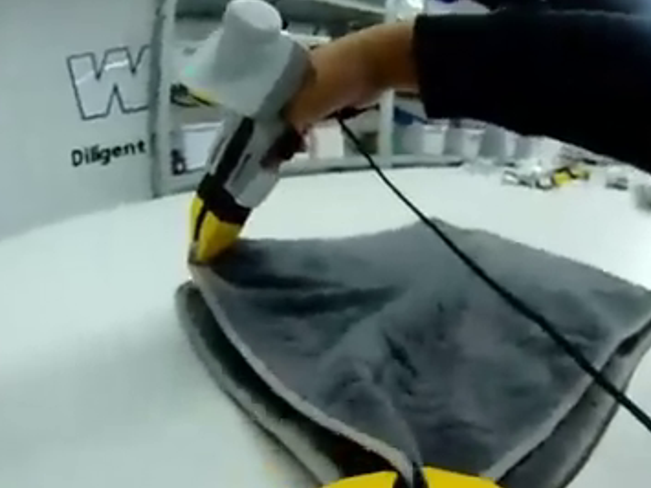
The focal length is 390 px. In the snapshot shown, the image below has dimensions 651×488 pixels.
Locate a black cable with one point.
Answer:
(582,362)

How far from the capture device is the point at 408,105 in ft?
11.71

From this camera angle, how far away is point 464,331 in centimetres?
23.2

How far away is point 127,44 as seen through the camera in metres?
2.13

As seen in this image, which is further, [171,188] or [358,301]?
[171,188]

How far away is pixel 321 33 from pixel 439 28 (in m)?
3.06

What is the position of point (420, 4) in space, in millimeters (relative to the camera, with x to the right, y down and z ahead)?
(636, -1933, 2620)

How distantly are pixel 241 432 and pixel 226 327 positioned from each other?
83mm

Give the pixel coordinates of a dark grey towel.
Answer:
[417,329]

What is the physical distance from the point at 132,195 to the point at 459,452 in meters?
2.70

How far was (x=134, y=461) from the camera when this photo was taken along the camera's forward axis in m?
0.15

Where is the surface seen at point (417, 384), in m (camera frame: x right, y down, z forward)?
(0.045, 0.071, 0.185)

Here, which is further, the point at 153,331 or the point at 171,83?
the point at 171,83

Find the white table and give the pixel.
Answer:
(32,432)

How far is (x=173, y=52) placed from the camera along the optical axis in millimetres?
1946

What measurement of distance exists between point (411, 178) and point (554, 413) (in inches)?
41.59

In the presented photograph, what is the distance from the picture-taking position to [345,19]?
258.8cm

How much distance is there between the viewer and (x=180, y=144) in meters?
2.26

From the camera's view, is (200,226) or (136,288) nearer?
(200,226)

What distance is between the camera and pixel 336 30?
9.490ft
